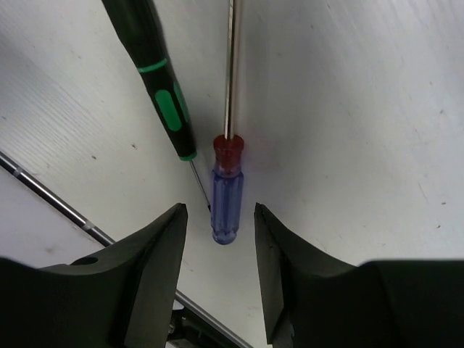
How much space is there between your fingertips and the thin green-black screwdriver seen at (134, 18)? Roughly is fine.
93 mm

